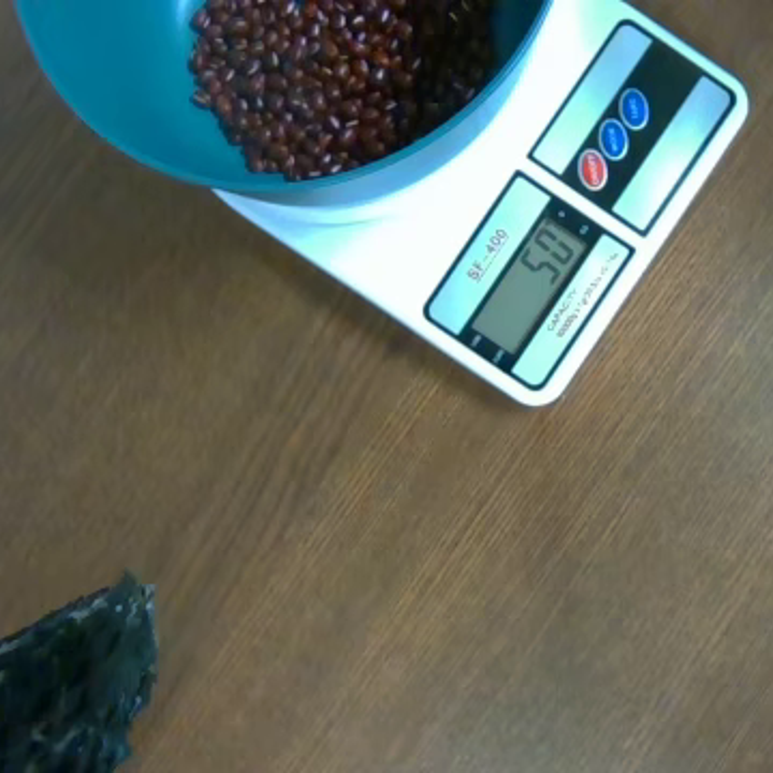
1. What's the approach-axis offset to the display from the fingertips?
19.4 centimetres
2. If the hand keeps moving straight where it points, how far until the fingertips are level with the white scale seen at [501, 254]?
19.5 centimetres
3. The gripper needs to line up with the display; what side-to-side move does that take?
2.3 centimetres to the right
